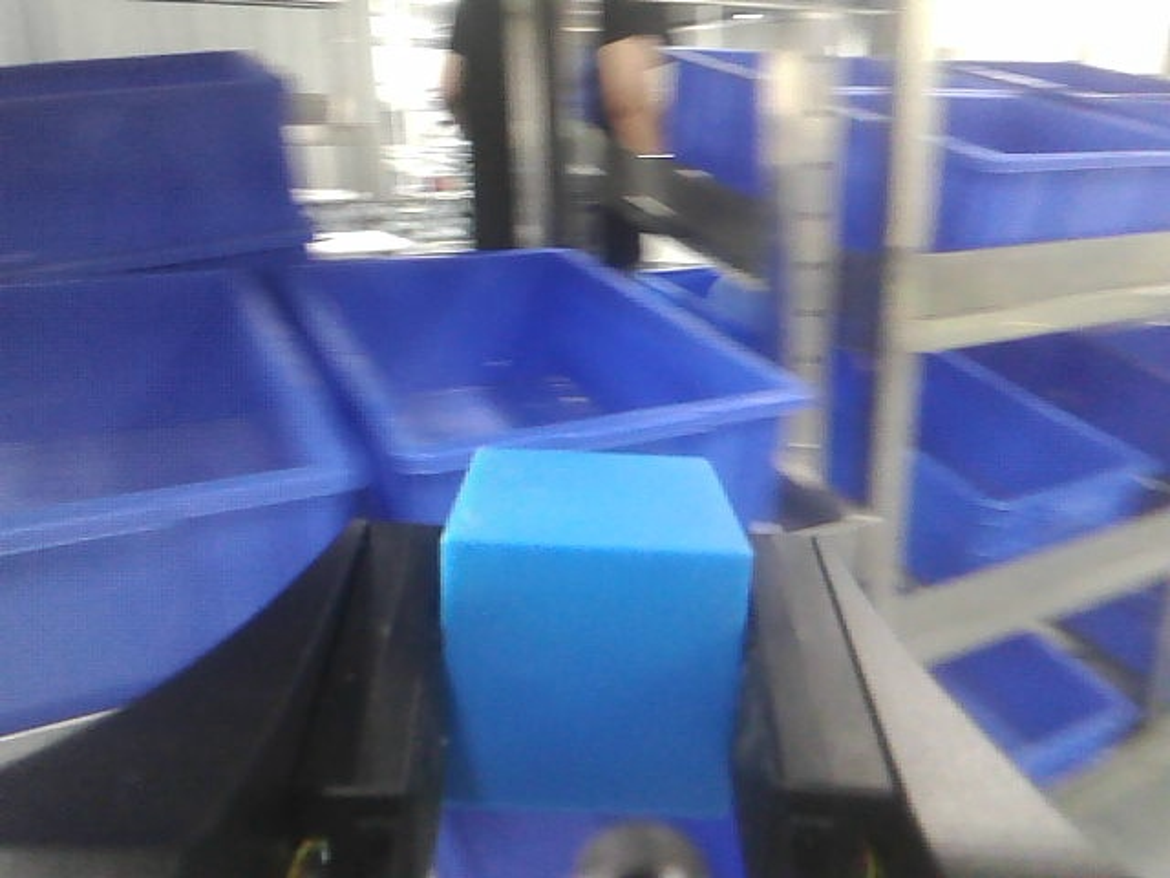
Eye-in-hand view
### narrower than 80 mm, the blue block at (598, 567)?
yes

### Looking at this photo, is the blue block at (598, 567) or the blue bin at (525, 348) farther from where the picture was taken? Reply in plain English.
The farther one is the blue bin.

